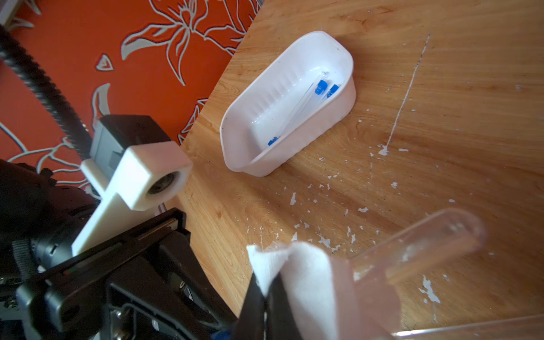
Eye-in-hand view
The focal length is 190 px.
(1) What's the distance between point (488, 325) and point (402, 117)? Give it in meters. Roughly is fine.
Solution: ~0.20m
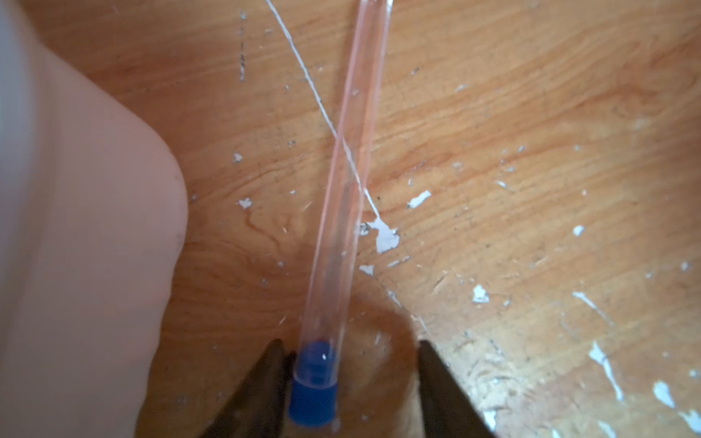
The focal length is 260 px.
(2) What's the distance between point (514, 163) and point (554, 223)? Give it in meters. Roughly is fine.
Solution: ~0.03m
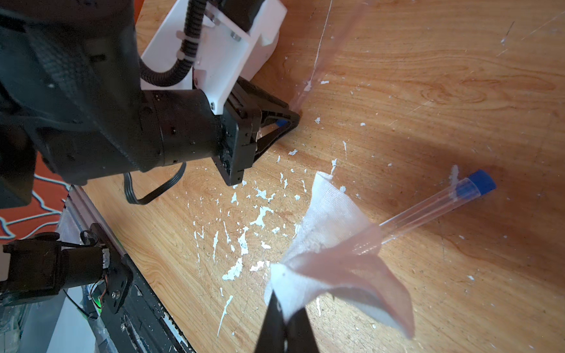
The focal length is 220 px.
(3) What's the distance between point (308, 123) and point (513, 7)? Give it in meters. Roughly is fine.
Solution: ~0.19m
